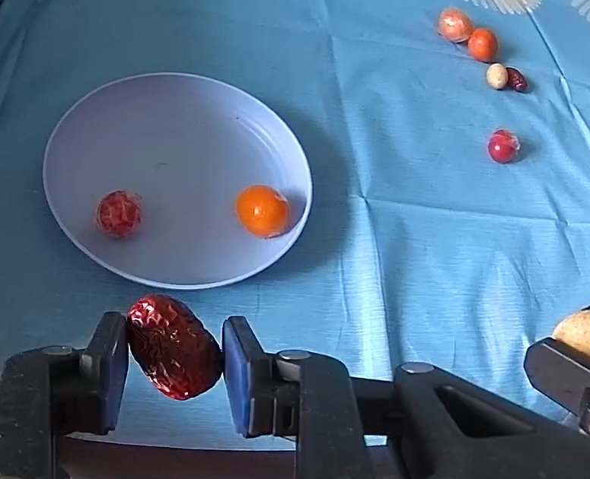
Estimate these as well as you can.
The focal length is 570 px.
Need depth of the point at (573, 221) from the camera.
20.5 inches

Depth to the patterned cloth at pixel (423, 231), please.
18.3 inches

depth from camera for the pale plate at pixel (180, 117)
17.7 inches

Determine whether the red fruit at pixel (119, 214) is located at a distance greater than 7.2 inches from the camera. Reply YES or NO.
YES

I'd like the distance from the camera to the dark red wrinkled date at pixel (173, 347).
5.2 inches

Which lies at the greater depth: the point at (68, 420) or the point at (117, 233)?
The point at (117, 233)

